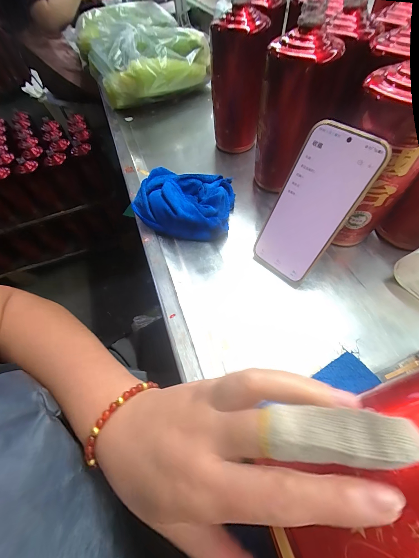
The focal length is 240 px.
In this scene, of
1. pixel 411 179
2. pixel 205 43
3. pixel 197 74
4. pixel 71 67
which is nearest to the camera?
pixel 411 179

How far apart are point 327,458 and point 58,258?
1266 millimetres

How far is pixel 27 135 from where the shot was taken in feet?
2.958

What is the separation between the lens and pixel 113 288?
44.67 inches

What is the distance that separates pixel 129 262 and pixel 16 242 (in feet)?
1.435

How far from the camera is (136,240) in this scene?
3.871ft

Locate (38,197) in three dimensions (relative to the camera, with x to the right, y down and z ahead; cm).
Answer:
(-65.2, -31.1, 91.7)

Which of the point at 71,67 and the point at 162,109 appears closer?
the point at 162,109

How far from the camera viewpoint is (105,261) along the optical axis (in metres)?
1.167

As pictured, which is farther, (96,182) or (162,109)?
(96,182)

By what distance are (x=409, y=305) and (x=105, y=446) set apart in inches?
12.96

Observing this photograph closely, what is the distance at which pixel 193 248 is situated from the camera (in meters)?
0.339

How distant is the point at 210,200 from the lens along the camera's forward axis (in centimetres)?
34.3

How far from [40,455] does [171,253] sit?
24.3cm

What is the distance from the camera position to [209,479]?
0.115m

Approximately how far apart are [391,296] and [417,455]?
0.236 metres

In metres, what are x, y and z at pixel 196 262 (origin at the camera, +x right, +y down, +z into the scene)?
(-0.017, -0.022, 0.327)

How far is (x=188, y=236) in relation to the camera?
1.121 ft

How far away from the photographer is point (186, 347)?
10.26 inches

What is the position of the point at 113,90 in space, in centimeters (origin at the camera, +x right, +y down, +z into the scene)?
(-21.0, -41.1, 52.4)

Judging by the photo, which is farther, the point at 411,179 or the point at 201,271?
the point at 201,271

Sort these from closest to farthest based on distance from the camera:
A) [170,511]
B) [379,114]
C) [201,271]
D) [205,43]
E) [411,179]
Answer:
[170,511] < [379,114] < [411,179] < [201,271] < [205,43]
